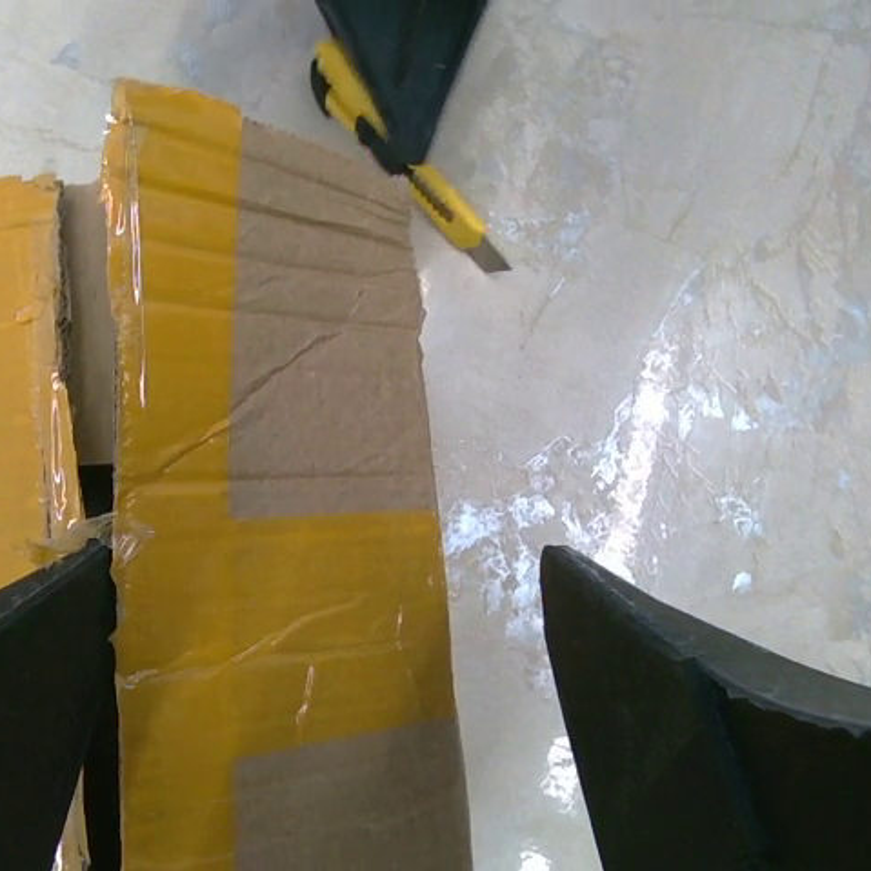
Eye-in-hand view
From the fingertips, how far forward (along the gripper axis) is the yellow utility knife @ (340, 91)?
a: 29.2 cm b: 61.9 cm c: 131.2 cm
a: 29.2 cm
Would the tool's pointing direction hit within 1.2 cm of the yellow utility knife?
a: No b: Yes
a: No
